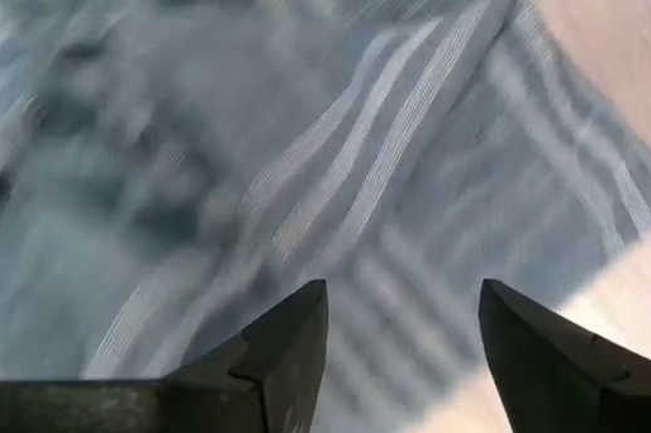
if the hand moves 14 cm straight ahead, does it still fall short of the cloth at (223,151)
no
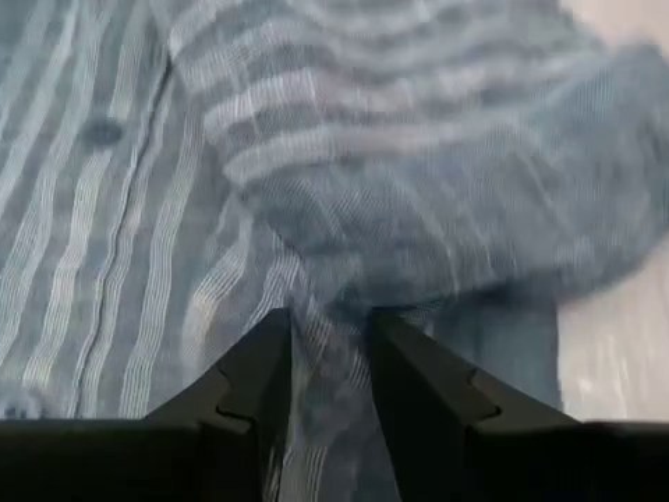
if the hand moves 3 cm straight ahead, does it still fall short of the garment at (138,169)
yes
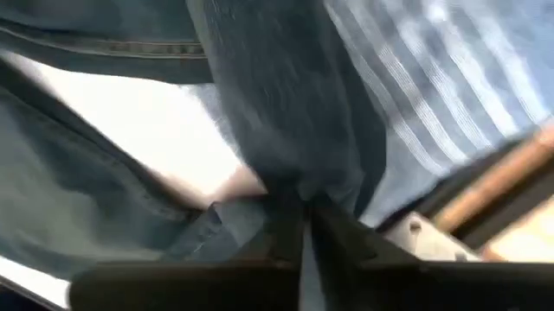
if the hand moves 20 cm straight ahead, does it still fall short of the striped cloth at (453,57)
no
